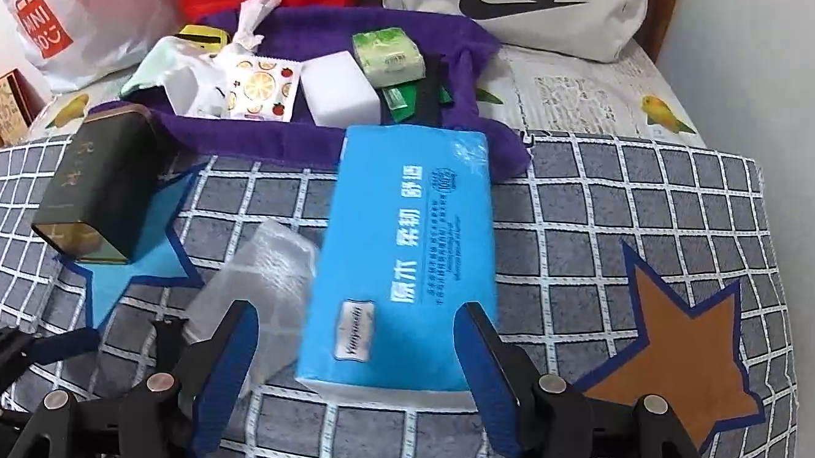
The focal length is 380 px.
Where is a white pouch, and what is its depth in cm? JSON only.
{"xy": [88, 13], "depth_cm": 32.6}
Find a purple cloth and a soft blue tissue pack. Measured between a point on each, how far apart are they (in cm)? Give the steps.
Purple cloth: at (295, 33), depth ≈ 40.5 cm
Soft blue tissue pack: at (408, 249), depth ≈ 17.5 cm
Difference in the image plane ≈ 24.6 cm
Depth difference = 40.5 − 17.5 = 23.0 cm
Straight-line distance = √(difference in the image plane² + depth difference²) = √(24.6² + 23.0²) = 33.7 cm
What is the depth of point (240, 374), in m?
0.093
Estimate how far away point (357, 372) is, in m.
0.147
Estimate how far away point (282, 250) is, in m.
0.251
